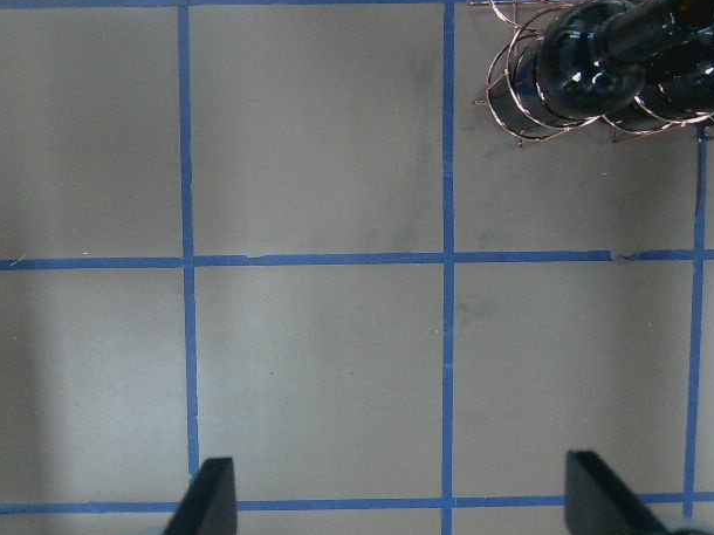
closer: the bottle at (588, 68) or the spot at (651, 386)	bottle at (588, 68)
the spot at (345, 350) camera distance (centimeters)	51.5
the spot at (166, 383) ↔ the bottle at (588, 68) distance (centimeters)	43.9
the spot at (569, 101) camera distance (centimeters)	34.7
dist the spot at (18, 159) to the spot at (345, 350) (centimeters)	35.2
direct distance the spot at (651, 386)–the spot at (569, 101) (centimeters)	31.7
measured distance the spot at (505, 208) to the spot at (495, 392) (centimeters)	17.6
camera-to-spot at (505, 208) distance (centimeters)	50.4
